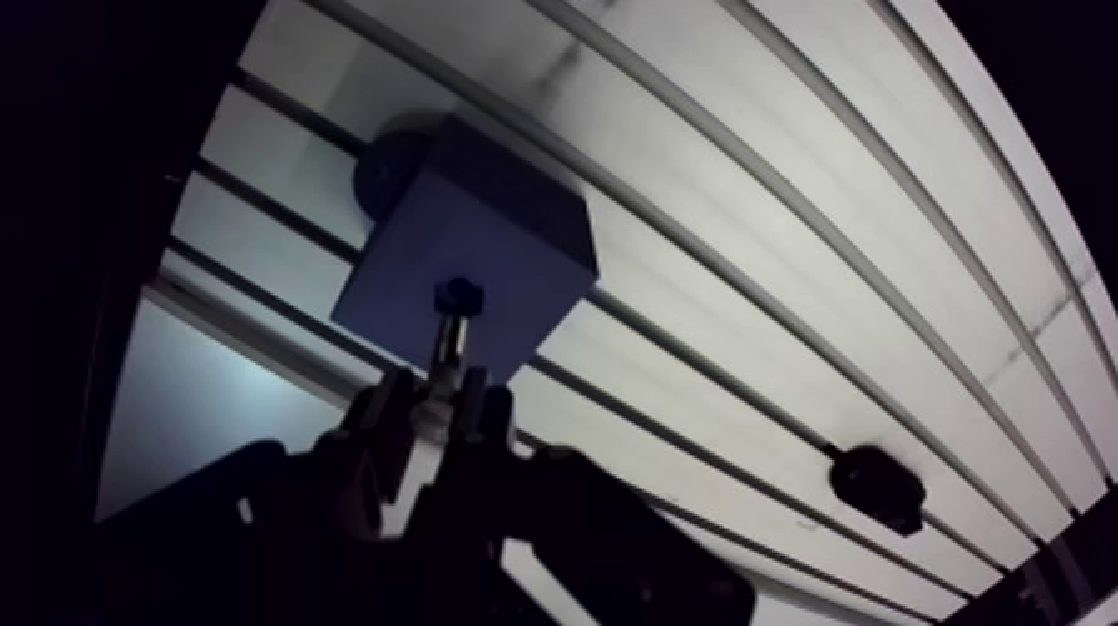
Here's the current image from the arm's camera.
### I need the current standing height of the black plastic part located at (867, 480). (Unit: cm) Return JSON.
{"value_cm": 3.9}

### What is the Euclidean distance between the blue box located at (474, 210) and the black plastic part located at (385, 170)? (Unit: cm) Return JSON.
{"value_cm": 7.6}

